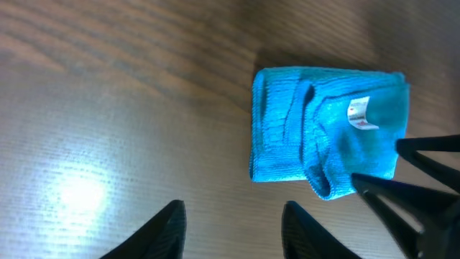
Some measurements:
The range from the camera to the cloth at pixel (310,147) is 21 centimetres.
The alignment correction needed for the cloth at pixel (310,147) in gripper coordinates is 7 centimetres to the right and 4 centimetres down.
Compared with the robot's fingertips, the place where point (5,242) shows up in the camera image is lower.
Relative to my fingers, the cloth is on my right.
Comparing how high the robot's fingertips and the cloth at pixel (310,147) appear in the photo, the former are lower.
